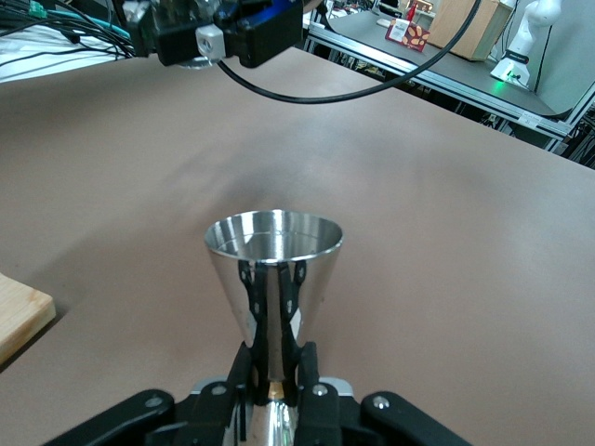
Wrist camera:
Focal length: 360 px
Prompt: Which of these two is further from the camera: pixel 35,120, pixel 133,384?
Response: pixel 35,120

Prompt: Distance from camera: which is greater, pixel 542,136 or pixel 5,199?
Response: pixel 542,136

Prompt: What's the range from the camera to pixel 353,55 (inches)? Digits only.
Response: 63.6

Prompt: Pixel 73,422 and pixel 32,124: which one is nearer to the camera?
Response: pixel 73,422

